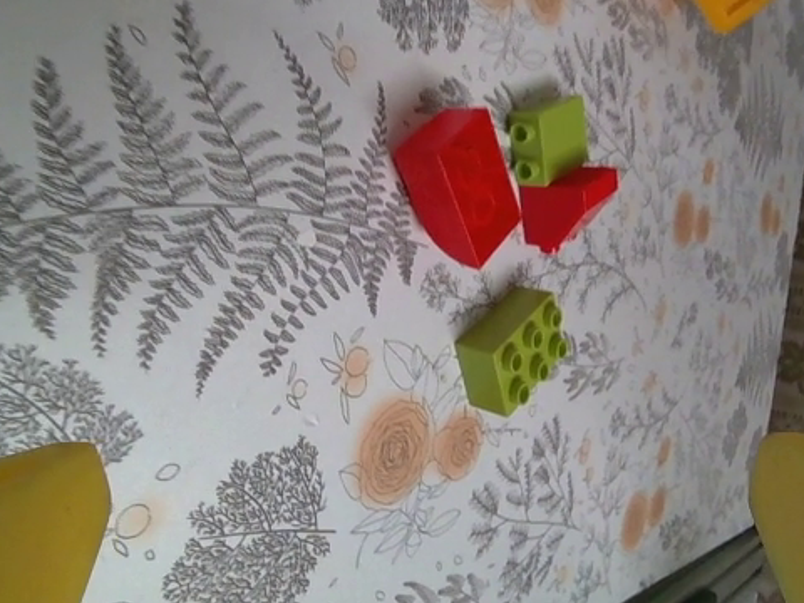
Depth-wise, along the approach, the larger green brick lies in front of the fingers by 5.5 inches.
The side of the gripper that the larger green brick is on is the right.
